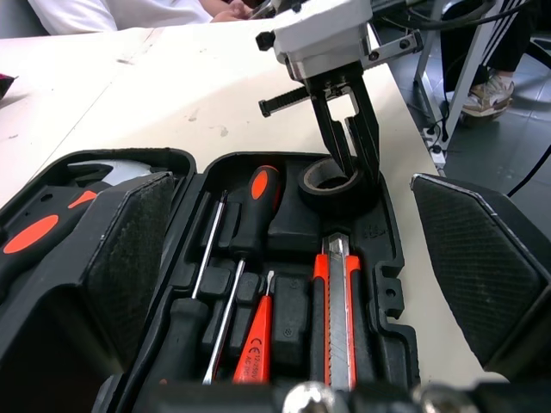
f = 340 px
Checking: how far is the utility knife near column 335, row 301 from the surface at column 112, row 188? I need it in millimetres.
They're about 149 mm apart.
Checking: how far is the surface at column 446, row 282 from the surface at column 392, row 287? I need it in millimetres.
They're about 115 mm apart.
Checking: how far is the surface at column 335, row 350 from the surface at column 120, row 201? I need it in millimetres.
They're about 144 mm apart.
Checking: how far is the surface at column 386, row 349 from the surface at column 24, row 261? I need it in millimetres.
They're about 239 mm apart.
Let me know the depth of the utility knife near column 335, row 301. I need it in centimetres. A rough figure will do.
19 cm.
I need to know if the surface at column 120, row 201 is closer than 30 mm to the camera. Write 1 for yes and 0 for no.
0
